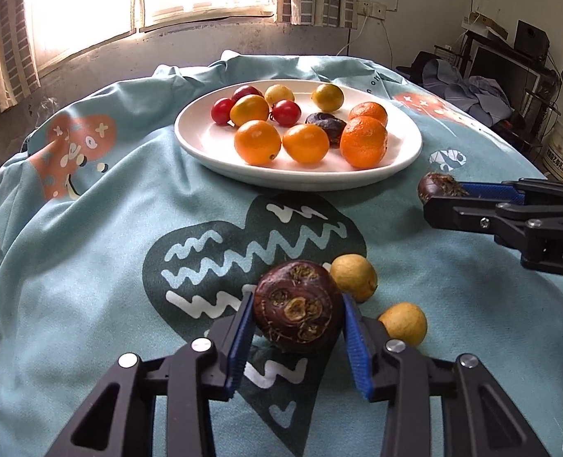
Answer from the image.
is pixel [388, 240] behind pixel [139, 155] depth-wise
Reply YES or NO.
NO
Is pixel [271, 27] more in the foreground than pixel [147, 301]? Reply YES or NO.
NO
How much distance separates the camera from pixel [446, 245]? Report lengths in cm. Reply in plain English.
Pixel [446, 245] is at a depth of 16.0 centimeters.
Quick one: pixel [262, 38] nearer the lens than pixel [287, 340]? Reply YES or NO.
NO
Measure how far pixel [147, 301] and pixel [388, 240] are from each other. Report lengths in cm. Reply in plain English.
Pixel [388, 240] lies at a distance from pixel [147, 301] of about 16.1 centimeters.
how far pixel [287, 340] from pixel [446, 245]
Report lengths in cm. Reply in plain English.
distance from pixel [287, 340] to pixel [446, 245] is roughly 13.9 centimeters
